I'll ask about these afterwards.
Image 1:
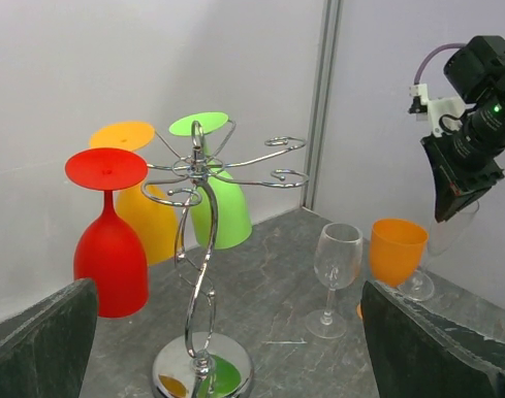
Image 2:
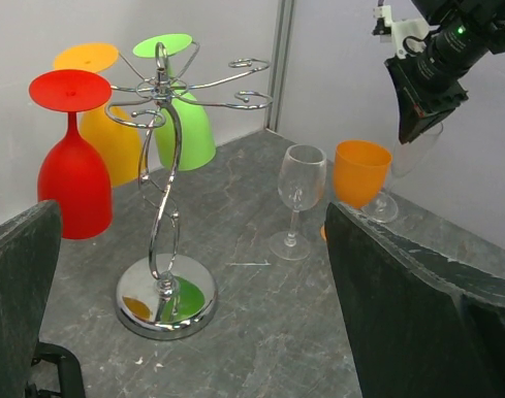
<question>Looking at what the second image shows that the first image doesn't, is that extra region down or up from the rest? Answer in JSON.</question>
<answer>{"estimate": "down"}</answer>
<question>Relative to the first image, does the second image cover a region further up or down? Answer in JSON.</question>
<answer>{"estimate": "down"}</answer>
